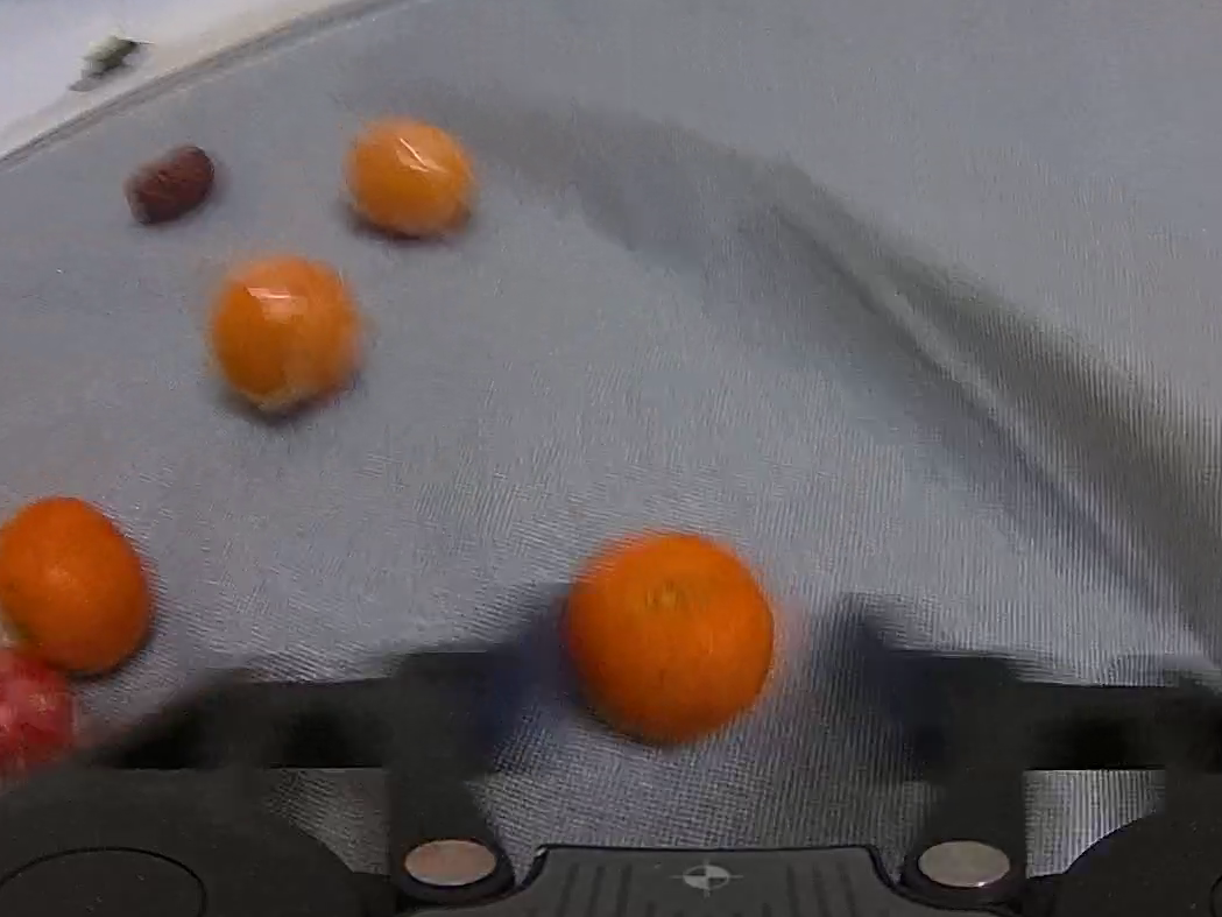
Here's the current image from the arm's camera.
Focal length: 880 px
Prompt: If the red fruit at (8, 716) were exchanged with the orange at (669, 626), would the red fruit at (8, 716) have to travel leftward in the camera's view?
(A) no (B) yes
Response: A

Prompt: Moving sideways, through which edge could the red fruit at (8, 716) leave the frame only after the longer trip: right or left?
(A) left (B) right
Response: B

